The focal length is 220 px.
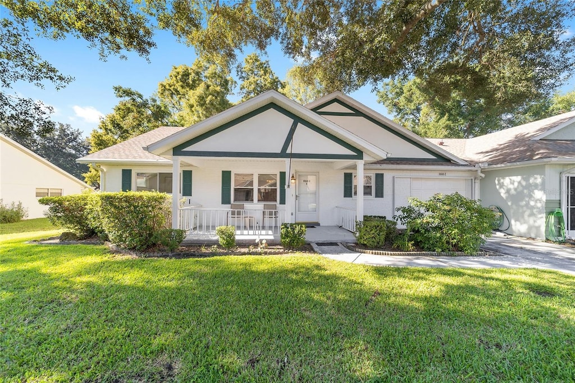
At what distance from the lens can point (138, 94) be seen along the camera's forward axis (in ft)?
68.9

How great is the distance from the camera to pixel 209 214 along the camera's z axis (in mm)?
10008

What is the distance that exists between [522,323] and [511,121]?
33.3 m

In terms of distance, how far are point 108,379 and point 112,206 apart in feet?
17.1

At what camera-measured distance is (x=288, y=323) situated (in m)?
3.11

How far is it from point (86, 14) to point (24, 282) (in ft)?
30.5

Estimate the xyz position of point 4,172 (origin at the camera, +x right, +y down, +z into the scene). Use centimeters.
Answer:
(-1681, -112, 1331)

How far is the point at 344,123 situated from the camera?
35.5 ft

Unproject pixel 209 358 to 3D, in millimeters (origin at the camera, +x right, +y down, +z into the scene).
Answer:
(-856, 1839, 2465)

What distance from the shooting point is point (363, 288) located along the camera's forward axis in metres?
4.16

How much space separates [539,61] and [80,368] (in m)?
15.1

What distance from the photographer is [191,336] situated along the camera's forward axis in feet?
9.26

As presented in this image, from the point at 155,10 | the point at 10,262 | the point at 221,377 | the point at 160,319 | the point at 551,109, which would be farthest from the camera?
the point at 551,109

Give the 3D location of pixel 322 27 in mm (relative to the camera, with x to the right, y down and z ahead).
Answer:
(1580, -7368, 10078)

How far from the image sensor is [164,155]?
291 inches

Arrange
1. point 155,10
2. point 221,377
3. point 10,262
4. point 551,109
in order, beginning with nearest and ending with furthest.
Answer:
point 221,377
point 10,262
point 155,10
point 551,109

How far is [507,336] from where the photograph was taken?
2861 mm

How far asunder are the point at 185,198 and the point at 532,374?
31.3 ft

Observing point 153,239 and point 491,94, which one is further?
point 491,94

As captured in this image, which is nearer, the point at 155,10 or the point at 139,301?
the point at 139,301

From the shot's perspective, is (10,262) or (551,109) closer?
(10,262)

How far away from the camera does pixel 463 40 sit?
9367mm

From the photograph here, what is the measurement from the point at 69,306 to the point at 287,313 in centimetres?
341
